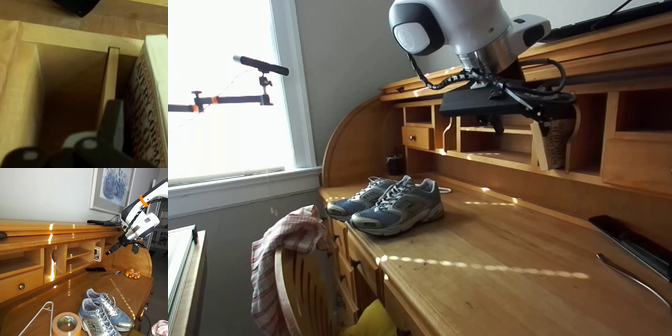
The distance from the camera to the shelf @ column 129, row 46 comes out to 27.7 cm.
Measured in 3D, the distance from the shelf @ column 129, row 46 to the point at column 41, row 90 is 10.0 cm.
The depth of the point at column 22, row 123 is 26.1 cm.
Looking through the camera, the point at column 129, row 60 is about 27.9 cm away.
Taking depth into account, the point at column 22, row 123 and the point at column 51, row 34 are 7.4 cm apart.
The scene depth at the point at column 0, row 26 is 25.7 cm.
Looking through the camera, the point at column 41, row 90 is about 32.9 cm away.
